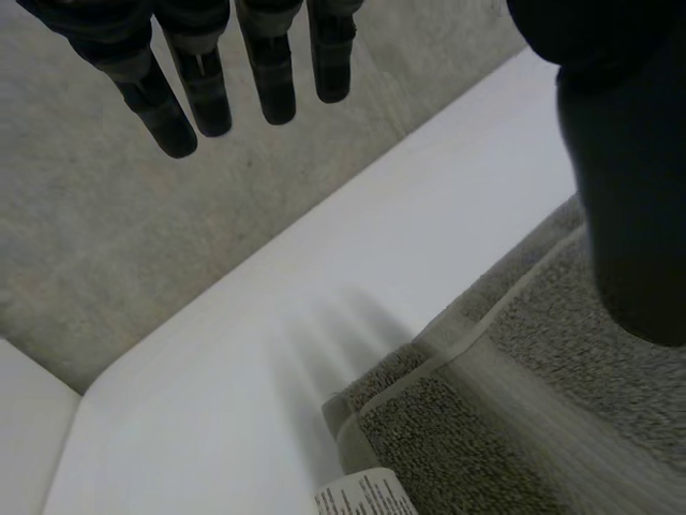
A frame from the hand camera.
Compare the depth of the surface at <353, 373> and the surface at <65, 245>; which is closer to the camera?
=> The surface at <353, 373>.
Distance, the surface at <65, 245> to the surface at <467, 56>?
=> 23.5 inches.
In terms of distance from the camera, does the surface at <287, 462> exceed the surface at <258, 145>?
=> No.
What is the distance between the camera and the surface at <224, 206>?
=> 21.6 inches.
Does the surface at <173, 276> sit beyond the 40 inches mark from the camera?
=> No.
